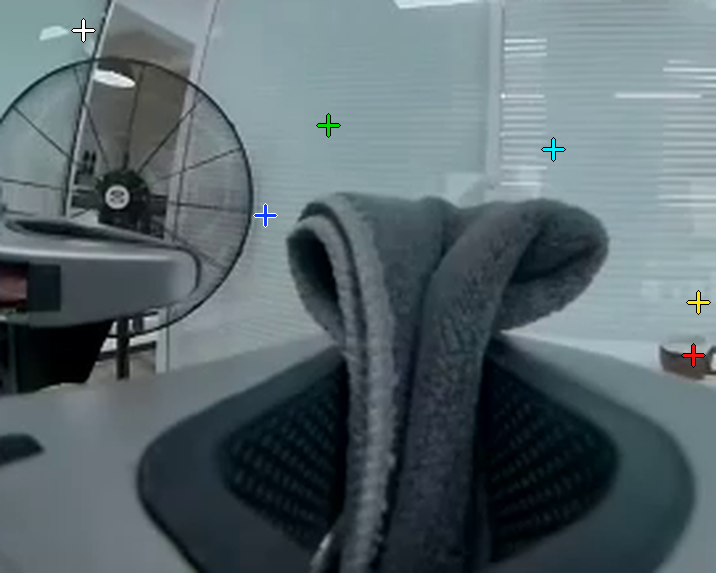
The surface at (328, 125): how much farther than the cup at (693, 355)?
50.3 centimetres
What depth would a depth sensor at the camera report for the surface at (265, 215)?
116.2 centimetres
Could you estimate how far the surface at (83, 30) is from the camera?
147.1 centimetres
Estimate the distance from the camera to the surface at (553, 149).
81.2 centimetres
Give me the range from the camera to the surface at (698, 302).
73.1 centimetres
